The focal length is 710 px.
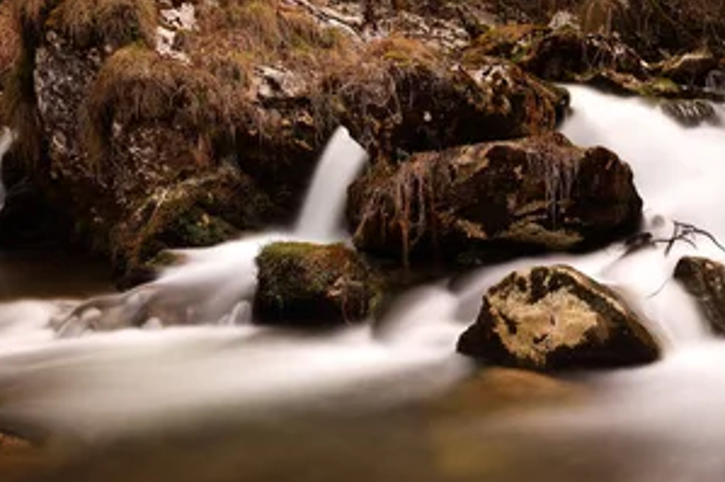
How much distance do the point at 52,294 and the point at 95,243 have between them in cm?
108

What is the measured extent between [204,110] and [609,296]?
4662mm

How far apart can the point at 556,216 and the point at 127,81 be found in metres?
4.43

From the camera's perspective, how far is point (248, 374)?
4.90 metres

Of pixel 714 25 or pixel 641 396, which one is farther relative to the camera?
pixel 714 25

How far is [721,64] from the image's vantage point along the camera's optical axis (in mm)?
11021

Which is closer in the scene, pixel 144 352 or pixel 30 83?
pixel 144 352

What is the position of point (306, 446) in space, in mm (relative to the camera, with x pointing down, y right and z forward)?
(1091, -284, 3736)

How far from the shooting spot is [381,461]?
350 cm

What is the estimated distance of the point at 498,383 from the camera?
4.30 m

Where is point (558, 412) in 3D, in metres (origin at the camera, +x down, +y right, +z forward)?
(0.98, 1.11, 3.84)

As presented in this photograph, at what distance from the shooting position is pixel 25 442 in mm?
3733

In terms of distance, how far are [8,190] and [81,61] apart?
2401mm

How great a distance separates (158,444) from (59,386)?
132cm

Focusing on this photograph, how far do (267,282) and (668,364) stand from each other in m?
3.17

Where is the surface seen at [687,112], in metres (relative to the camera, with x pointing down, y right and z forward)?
(-1.67, 4.21, 8.93)

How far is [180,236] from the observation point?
7234 millimetres

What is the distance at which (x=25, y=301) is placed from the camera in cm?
710

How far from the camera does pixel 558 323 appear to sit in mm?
4449

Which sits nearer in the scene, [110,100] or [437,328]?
[437,328]

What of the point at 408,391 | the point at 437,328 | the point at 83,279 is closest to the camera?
the point at 408,391

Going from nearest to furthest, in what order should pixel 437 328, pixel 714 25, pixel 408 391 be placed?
1. pixel 408 391
2. pixel 437 328
3. pixel 714 25

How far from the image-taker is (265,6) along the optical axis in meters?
8.49
